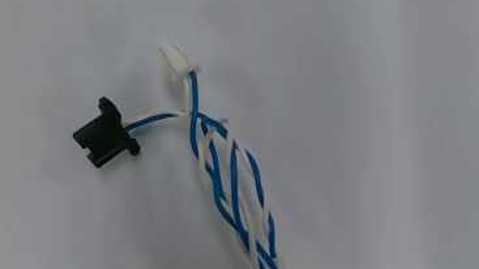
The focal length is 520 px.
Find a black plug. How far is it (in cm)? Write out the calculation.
Pixel: (106, 133)
Edge pixels: (86, 150), (122, 124)
Span in the image = sqrt((122 - 86)**2 + (150 - 124)**2) = 44 px
Real span ~ 1.0 cm
Distance = focal length * real span / span in the image = 520 * 1.0 / 44 = 11.8 cm
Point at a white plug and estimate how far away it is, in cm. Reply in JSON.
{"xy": [175, 62], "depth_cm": 11.1}
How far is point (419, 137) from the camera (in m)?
0.118
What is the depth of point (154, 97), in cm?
11.2
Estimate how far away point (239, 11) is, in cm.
10.9
